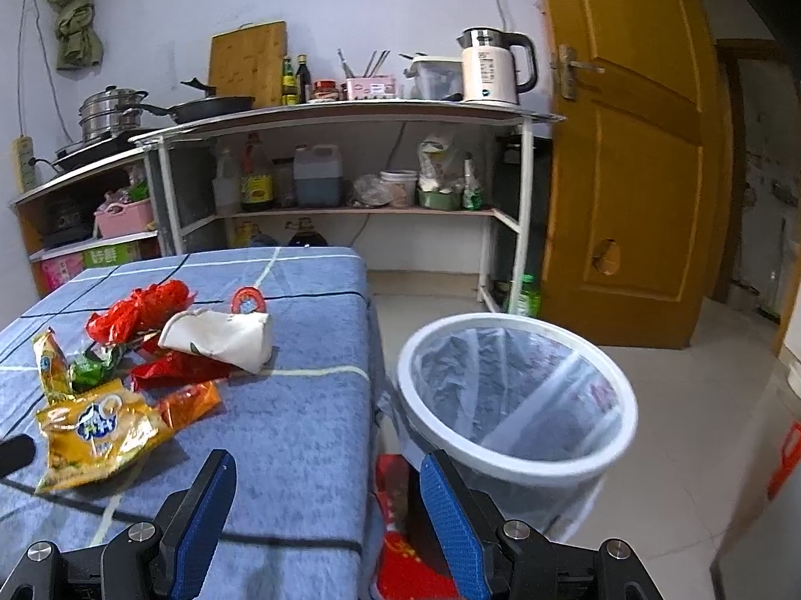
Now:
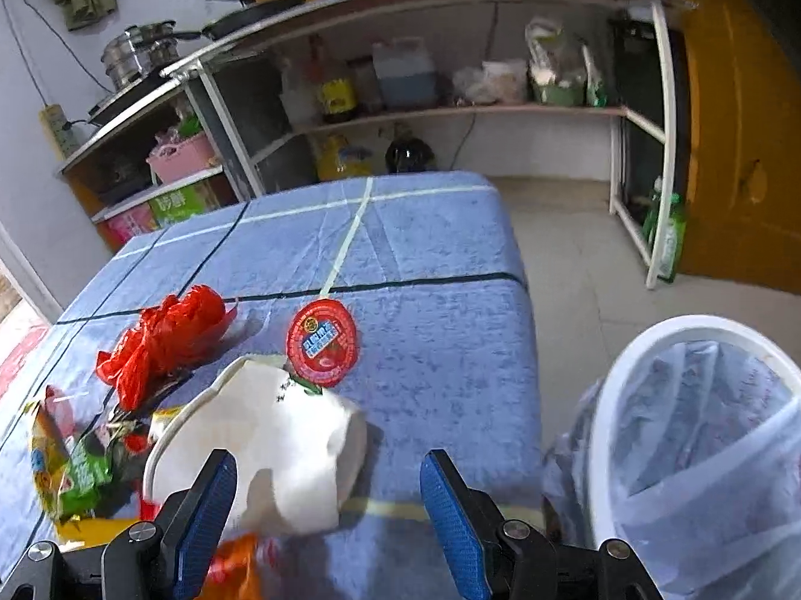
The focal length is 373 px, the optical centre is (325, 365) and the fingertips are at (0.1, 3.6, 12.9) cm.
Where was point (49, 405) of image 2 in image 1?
[54, 337]
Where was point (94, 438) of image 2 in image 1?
[92, 354]
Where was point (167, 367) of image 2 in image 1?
[146, 325]
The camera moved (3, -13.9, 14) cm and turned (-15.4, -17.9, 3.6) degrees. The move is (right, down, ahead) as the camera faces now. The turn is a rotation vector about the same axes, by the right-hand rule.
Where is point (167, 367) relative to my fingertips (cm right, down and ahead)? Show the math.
Same point in image 1: (146, 325)
Lens distortion: significant, but it mostly cancels in the depth
Corrected for the turn = (146, 325) rotated by (15.4, 17.9, -3.6) degrees = (263, 234)
Disparity in y = 234 - 367 = -133 px
Pixels from centre = 234 - 365 = -131 px
Depth = (focal length · move down - pixels from centre · move ahead) / disparity = (373 · (-13.9) - (-131) · 14) / (-133) = (-5184.7 - (-1834)) / (-133) = -3350.7 / (-133) = 25.2 cm
Right of the camera ≈ -11.4 cm
Down from the camera ≈ 0.2 cm
From the fingertips = (right, down, depth) - fingertips = (-11.4, 0.2, 25.2) - (0.1, 3.6, 12.9) = (-11.5, -3.4, 12.3) cm
Between the fingers? no
